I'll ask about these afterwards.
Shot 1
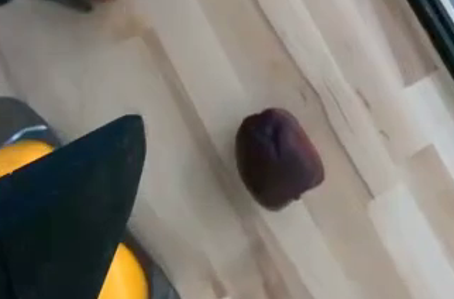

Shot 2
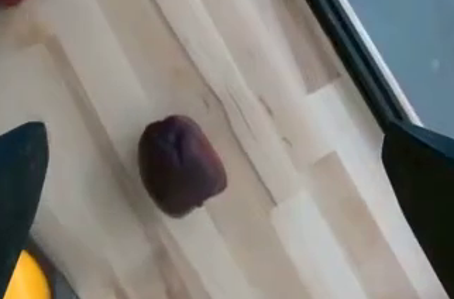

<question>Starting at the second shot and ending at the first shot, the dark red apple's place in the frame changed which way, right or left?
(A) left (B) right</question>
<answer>B</answer>
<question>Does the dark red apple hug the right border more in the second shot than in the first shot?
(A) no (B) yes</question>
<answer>A</answer>
